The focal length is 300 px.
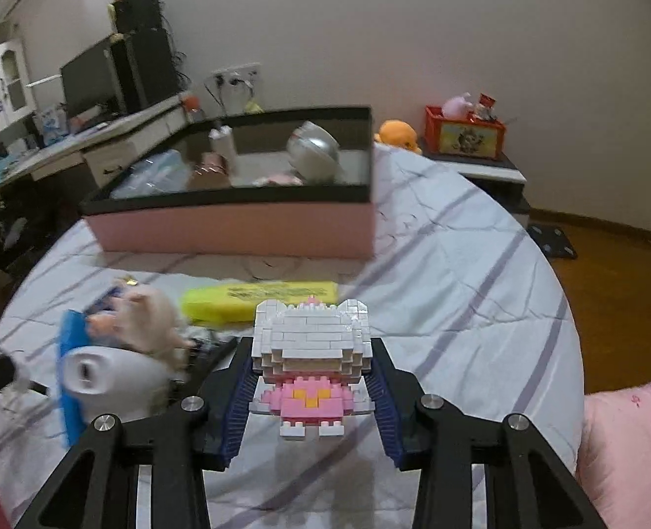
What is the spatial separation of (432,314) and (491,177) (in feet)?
3.319

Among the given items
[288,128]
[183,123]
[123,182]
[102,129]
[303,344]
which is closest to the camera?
[303,344]

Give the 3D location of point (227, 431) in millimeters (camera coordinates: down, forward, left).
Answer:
(44, 68, 25)

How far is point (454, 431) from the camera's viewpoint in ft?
0.205

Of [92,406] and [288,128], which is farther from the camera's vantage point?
[288,128]

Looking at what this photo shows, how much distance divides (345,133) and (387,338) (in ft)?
0.942

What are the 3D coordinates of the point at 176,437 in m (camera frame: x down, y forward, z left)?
(0.042, 0.058, 0.035)

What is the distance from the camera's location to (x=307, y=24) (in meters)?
0.969

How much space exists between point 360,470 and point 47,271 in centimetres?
36.2

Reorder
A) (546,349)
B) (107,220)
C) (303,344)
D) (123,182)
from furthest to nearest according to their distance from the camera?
(123,182), (107,220), (546,349), (303,344)

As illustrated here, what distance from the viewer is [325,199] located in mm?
187

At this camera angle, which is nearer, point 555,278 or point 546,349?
point 546,349

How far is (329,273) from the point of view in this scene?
205 millimetres

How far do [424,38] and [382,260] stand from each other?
4.073 feet

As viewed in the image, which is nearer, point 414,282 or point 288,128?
point 414,282

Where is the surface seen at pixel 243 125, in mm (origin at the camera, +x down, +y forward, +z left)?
(-191, 374, 110)

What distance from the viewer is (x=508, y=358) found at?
140mm

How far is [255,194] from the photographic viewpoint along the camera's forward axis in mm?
193

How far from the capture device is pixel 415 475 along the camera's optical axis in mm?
104

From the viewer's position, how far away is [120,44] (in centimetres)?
75.0

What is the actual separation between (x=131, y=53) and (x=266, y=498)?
138.4 cm

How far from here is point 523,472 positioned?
0.149 ft

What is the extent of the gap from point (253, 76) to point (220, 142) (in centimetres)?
110.0
